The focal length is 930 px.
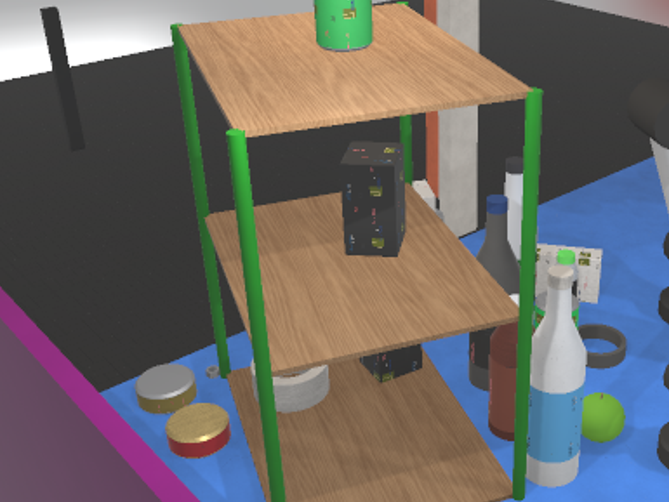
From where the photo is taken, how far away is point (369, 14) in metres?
1.066

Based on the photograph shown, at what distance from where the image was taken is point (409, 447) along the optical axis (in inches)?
50.04

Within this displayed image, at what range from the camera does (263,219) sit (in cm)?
130.9

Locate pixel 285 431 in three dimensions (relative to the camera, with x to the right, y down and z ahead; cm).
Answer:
(-6.7, 25.2, 132.2)

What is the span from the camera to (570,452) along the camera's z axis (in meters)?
1.168

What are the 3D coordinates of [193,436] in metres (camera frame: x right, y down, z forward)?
(-0.186, 0.249, 1.284)

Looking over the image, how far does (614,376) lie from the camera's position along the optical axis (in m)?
1.385

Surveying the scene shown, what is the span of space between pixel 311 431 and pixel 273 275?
27.1cm

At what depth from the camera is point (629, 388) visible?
4.449 ft

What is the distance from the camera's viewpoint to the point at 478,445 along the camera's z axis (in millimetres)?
1262

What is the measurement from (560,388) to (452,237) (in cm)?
24.9

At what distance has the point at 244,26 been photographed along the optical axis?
1188mm

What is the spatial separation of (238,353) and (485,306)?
0.558 metres

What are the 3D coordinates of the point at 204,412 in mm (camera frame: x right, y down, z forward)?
(-179, 224, 1329)

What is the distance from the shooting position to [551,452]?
45.75 inches
